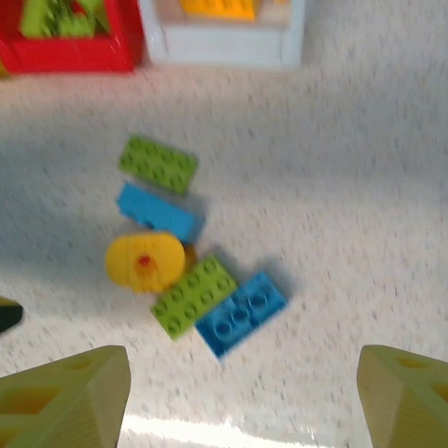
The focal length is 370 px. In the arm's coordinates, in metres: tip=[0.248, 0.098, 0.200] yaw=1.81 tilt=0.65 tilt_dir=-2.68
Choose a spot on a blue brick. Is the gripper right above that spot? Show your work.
Blue brick: pixel (258, 301)
Spot straight below the gripper: (283, 317)
Offset right in the picture ≈ -0.017 m
Offset up in the picture ≈ 0.012 m
Picture right, in the arm's axes = (cos(yaw), sin(yaw)) = (cos(1.81), sin(1.81)) = (-0.237, 0.972)
Picture up, in the arm's axes = (-sin(yaw), cos(yaw)) = (-0.972, -0.237)
Move = offset right × picture right + offset up × picture up = -0.017 × (-0.237, 0.972) + 0.012 × (-0.972, -0.237) = (-0.008, -0.019) m
Target = tip + move = (0.248, 0.098) + (-0.008, -0.019) = (0.240, 0.079) m
Length of the move = √((-0.008)² + (-0.019)²) = 0.021 m
Lined up (within 0.02 m)? 0.021 ≥ 0.02, so no
